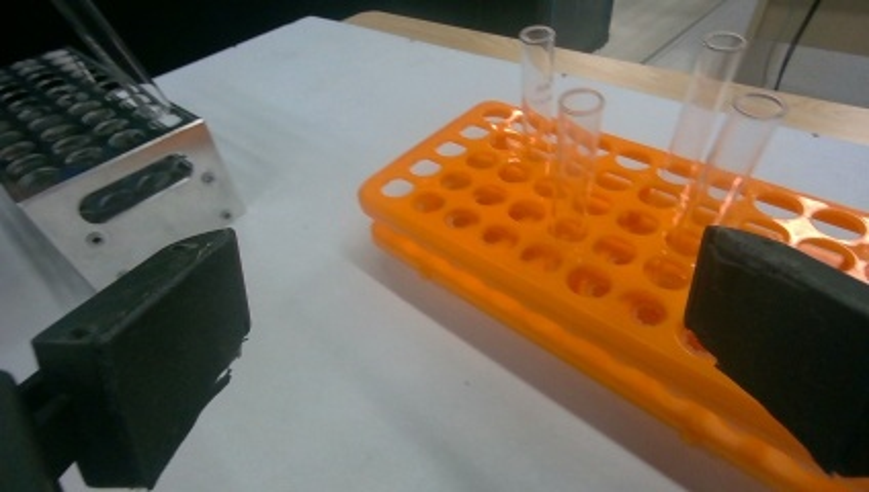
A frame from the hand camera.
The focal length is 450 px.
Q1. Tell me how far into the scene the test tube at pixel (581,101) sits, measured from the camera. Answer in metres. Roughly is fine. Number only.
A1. 0.15

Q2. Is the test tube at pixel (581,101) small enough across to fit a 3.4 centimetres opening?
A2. yes

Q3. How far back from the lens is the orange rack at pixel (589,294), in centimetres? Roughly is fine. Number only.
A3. 18

